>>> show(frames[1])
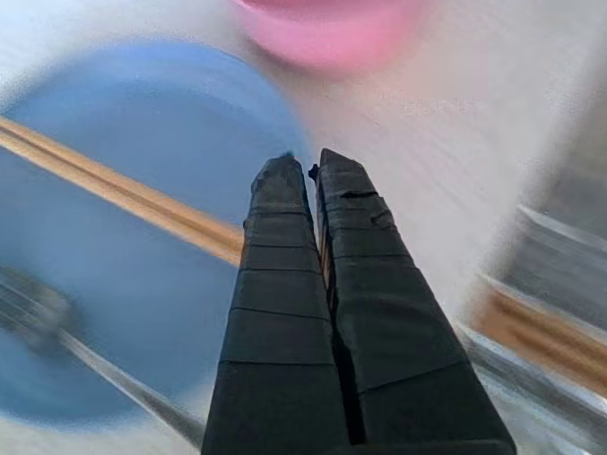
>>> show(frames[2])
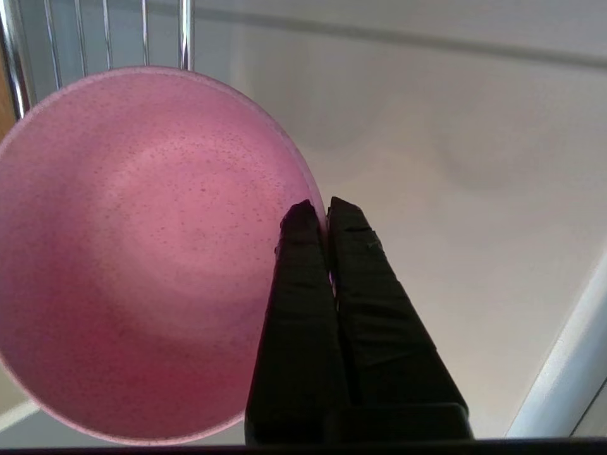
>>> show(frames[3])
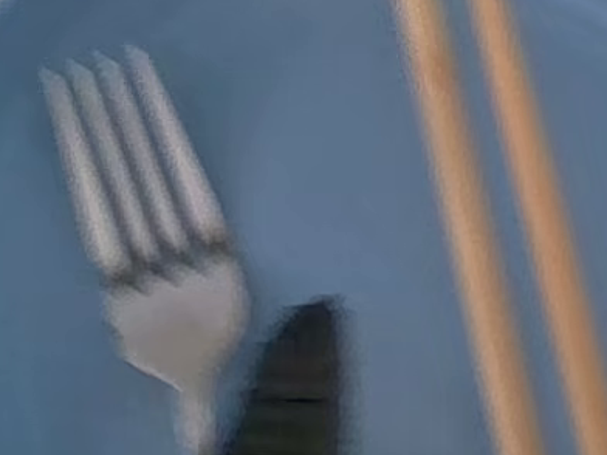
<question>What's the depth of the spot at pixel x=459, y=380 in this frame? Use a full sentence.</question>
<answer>The photo places the spot at pixel x=459, y=380 at a depth of 203 mm.</answer>
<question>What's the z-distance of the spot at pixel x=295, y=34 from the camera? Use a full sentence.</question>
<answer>In this image, the depth of the spot at pixel x=295, y=34 is roughly 227 mm.</answer>
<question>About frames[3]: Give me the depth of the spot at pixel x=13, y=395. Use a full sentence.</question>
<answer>The spot at pixel x=13, y=395 appears at a camera distance of 200 mm.</answer>
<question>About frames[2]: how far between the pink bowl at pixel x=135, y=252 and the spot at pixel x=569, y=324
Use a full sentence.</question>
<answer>Taking depth into account, the pink bowl at pixel x=135, y=252 and the spot at pixel x=569, y=324 are 219 mm apart.</answer>
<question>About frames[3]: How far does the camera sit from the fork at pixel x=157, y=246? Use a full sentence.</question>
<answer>The estimated depth of the fork at pixel x=157, y=246 from the camera is 212 mm.</answer>
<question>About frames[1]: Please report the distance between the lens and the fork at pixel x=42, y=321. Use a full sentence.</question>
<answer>From the lens, the fork at pixel x=42, y=321 is about 239 mm away.</answer>
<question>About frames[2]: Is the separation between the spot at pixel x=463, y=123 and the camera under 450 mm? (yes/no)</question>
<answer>Yes</answer>
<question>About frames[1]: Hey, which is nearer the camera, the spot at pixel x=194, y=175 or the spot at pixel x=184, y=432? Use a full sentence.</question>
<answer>When the spot at pixel x=194, y=175 and the spot at pixel x=184, y=432 are compared by distance to the camera, the closer is the spot at pixel x=184, y=432.</answer>
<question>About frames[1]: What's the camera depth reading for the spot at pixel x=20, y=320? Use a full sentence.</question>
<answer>The range from the camera to the spot at pixel x=20, y=320 is 239 mm.</answer>
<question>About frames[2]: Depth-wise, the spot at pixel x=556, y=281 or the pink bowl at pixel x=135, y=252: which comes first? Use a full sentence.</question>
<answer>Weighing the spot at pixel x=556, y=281 against the pink bowl at pixel x=135, y=252 for camera distance, the nearer is the pink bowl at pixel x=135, y=252.</answer>
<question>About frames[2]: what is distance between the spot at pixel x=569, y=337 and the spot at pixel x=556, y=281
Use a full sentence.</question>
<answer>The estimated distance from the spot at pixel x=556, y=281 to the spot at pixel x=569, y=337 is 31 mm.</answer>
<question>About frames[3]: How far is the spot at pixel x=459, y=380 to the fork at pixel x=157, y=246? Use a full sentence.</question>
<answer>A straight line from the spot at pixel x=459, y=380 to the fork at pixel x=157, y=246 would be 68 mm long.</answer>
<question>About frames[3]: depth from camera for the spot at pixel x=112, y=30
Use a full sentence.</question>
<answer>The distance between the lens and the spot at pixel x=112, y=30 is 224 mm.</answer>
